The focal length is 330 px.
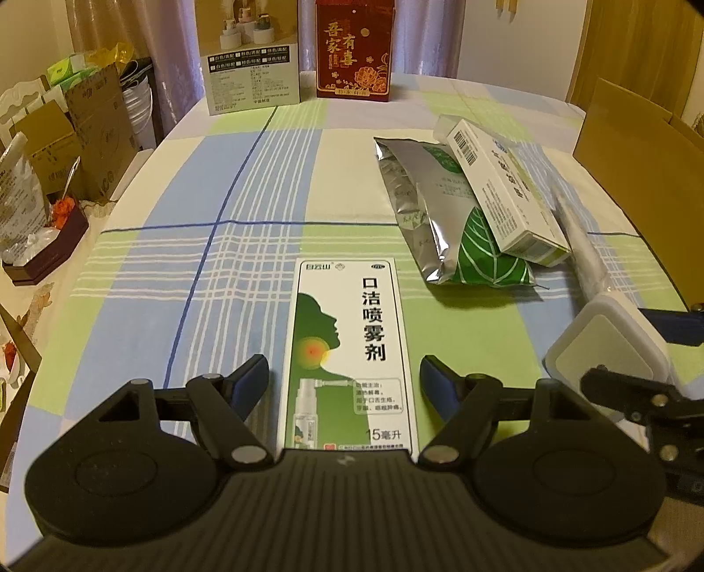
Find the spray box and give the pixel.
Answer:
(349, 352)

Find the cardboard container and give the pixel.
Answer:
[637, 145]

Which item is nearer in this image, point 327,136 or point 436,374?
point 436,374

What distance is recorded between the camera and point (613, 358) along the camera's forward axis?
0.396ft

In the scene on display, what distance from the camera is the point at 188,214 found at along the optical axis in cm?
25.8

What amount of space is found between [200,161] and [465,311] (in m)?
0.300

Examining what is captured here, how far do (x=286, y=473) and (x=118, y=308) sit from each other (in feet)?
0.680

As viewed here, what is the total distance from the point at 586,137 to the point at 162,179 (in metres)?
0.523

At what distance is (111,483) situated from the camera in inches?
1.64

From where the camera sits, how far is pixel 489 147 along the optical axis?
230 millimetres

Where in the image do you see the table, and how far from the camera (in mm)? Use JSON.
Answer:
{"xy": [198, 263], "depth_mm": 222}

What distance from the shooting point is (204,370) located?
0.170 meters

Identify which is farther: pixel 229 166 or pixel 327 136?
pixel 327 136

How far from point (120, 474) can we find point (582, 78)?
0.899m

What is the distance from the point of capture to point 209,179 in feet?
0.958

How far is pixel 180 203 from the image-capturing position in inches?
10.57

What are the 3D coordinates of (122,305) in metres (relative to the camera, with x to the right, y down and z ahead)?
(-0.162, 0.016, 0.196)

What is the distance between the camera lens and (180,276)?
214 mm

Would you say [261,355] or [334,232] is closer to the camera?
[261,355]

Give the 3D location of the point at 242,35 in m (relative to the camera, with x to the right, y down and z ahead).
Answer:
(-0.134, -0.314, 0.316)
